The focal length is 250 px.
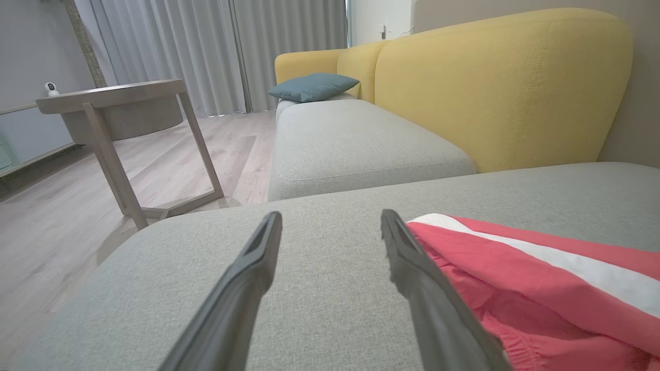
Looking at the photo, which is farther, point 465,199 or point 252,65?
point 252,65

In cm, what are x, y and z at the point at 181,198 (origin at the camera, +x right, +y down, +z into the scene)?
(-77.6, 1.1, 130.9)

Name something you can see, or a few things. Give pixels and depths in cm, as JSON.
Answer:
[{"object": "blue pillow", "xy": [311, 85], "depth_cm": 163.3}, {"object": "wooden side table", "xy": [113, 102], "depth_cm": 71.9}]

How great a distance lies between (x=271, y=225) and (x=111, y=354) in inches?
10.09

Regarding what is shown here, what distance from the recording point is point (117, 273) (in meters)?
0.322

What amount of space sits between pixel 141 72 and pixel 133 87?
128.12 inches

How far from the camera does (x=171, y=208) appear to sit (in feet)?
3.721

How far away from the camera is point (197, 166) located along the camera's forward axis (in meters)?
1.725

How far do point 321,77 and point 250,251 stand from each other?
185.0cm

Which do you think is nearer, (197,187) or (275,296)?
(275,296)

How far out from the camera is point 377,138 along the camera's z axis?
0.750m

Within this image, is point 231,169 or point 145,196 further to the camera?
point 231,169

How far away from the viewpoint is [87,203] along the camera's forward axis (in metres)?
1.327

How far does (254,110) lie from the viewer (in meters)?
3.536

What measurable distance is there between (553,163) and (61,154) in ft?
11.227

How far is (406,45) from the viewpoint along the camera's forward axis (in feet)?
3.732

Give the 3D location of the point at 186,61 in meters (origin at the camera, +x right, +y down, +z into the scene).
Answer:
(-1.828, -1.733, 3.157)

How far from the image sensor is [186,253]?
0.336 metres
